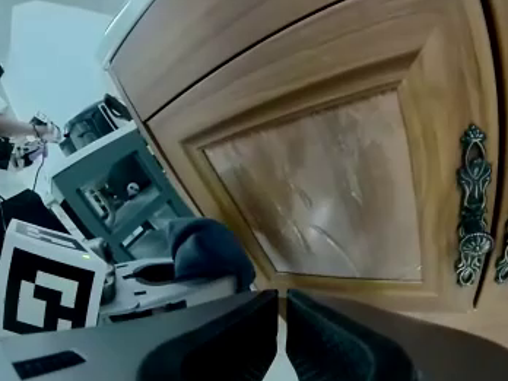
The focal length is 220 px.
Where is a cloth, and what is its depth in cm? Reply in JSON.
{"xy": [203, 247], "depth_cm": 19.4}
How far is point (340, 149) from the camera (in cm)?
14.5
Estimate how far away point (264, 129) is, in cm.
15.9
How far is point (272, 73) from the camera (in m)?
0.12
